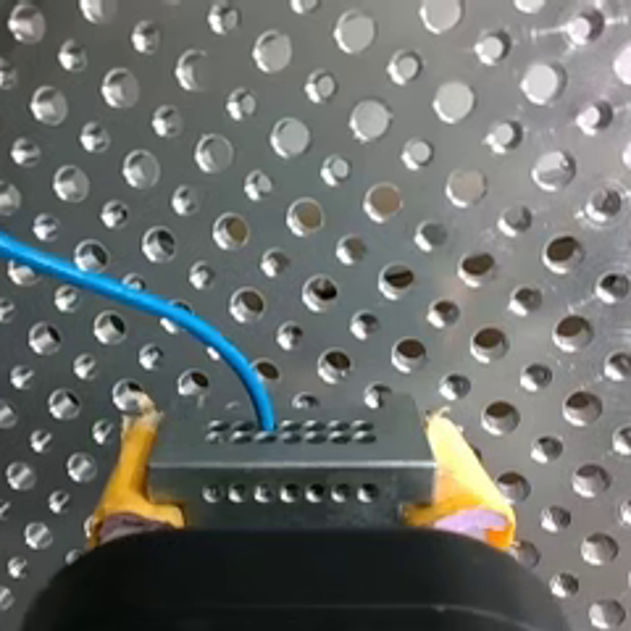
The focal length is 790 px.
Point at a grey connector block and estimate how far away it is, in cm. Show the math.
Position in the image: (290, 477)
Opposite edges: (150, 480), (431, 456)
Apparent span = sqrt((431 - 150)^2 + (480 - 456)^2) = 282 px
Real span ≈ 3.9 cm
Depth = focal length * real span / apparent span = 790 * 3.9 / 282 = 10.9 cm
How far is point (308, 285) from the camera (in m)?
0.207
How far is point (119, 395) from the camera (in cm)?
22.6
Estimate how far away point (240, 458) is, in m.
0.110
